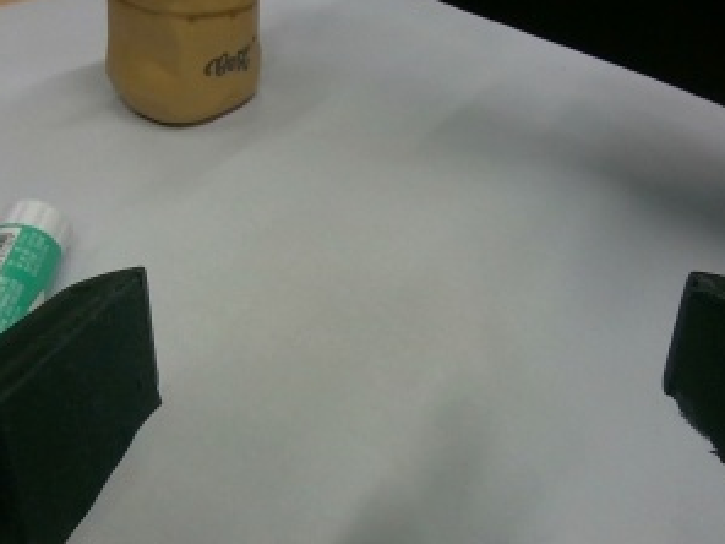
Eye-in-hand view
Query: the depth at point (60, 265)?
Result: 20.9 centimeters
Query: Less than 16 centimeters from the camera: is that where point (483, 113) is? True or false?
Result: false
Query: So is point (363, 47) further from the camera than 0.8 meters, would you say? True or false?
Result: false
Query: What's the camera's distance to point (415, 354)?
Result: 20.5 centimeters
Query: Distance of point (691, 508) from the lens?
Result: 17.8 centimeters
